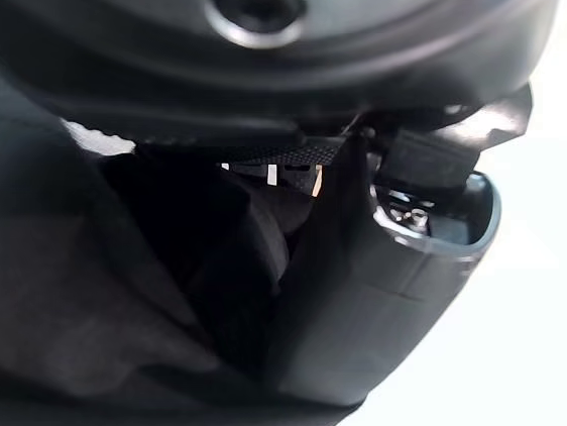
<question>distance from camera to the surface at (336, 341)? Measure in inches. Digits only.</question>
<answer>3.1</answer>
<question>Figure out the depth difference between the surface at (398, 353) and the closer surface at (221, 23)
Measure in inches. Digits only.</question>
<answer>1.2</answer>
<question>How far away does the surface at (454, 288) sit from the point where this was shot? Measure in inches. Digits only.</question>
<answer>2.4</answer>
